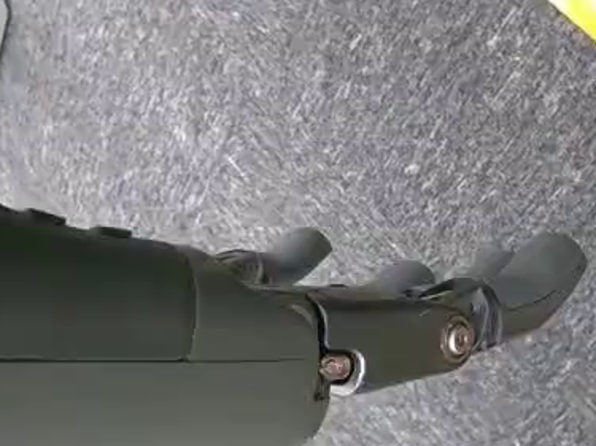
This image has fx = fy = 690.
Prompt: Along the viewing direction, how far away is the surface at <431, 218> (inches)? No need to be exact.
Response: 33 inches

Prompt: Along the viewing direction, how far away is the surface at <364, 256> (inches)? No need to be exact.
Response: 36 inches

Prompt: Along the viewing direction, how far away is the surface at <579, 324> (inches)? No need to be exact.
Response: 29 inches

